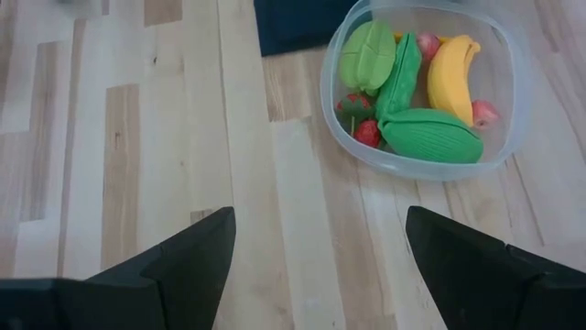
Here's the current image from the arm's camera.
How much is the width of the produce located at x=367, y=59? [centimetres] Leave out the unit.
4.8
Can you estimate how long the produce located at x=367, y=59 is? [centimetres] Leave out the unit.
6.9
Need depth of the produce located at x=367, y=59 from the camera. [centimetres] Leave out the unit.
26.8
